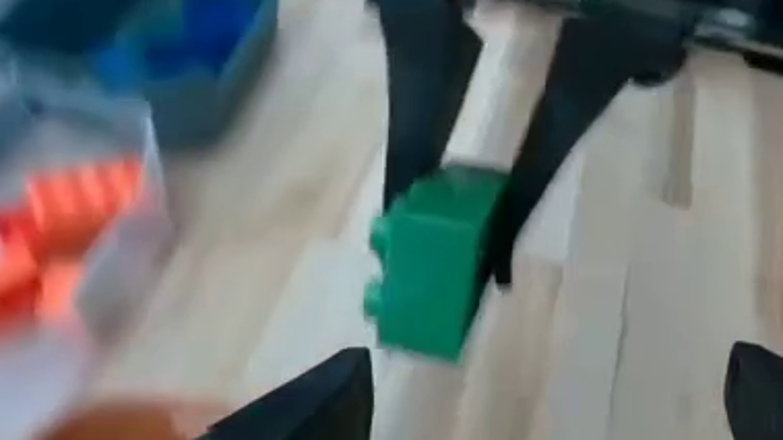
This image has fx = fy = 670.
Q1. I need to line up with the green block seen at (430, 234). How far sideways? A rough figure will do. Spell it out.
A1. Two centimetres left.

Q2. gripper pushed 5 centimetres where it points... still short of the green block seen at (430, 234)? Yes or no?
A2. No.

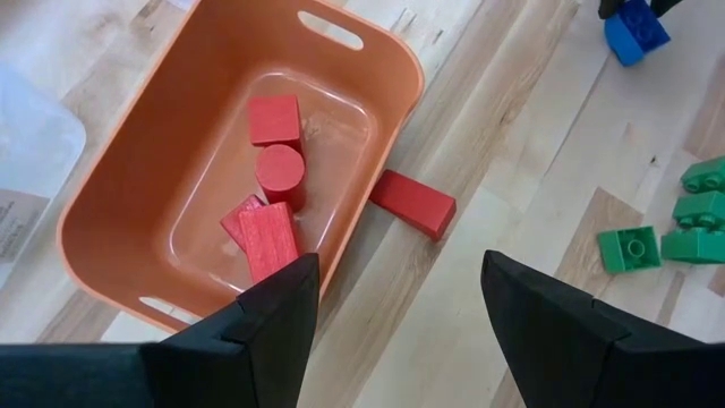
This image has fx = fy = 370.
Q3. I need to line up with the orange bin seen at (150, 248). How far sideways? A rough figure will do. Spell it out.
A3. Sixteen centimetres left.

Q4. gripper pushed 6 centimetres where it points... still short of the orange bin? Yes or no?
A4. Yes.

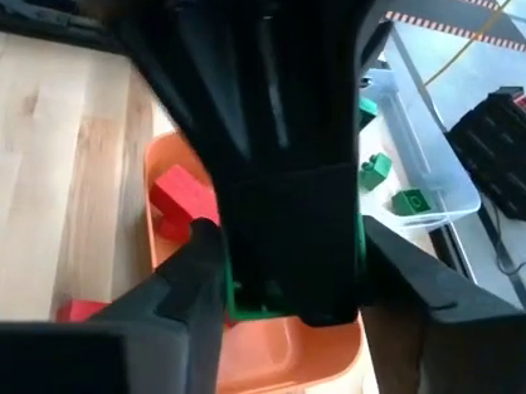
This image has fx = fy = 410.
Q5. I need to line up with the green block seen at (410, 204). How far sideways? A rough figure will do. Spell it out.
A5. Nineteen centimetres right.

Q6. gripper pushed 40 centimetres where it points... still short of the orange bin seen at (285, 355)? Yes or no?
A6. No.

